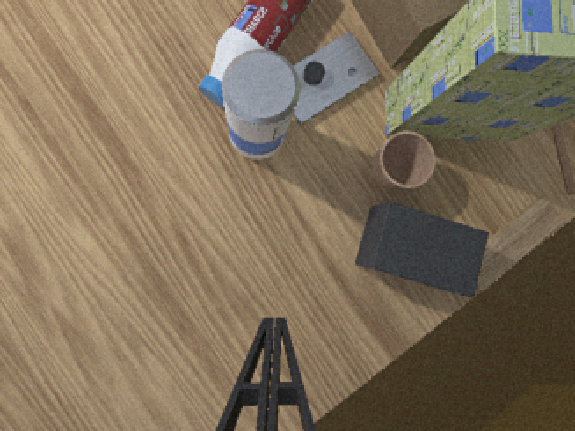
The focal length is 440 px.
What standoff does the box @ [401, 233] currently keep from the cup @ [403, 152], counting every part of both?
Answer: Around 1.7 centimetres.
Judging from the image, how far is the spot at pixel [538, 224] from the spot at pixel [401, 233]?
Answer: Around 17.3 centimetres.
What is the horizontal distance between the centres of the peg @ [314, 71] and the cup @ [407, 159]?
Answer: Around 11.8 centimetres.
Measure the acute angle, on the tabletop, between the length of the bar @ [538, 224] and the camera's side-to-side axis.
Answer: Around 37°.
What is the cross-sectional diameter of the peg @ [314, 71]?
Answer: Around 2.0 centimetres.
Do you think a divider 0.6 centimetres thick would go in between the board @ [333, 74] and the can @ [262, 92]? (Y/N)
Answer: Y.
